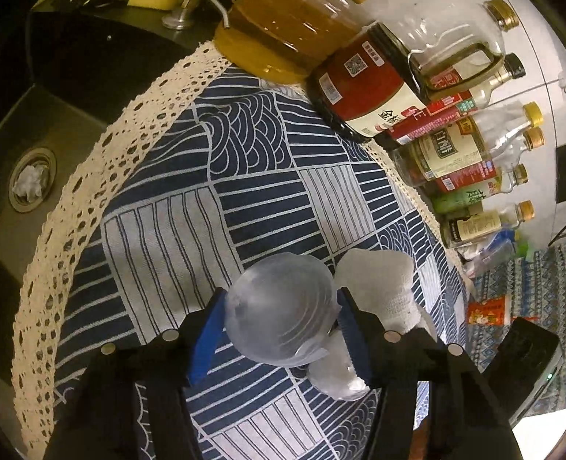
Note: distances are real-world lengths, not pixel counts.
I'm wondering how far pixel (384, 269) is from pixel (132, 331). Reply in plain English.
Somewhere around 6.0 inches.
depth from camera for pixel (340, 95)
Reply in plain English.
Estimated at 7.2 inches.
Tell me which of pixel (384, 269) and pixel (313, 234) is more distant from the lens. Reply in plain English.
That's pixel (313, 234).
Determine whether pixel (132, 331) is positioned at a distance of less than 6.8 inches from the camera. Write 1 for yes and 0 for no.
1
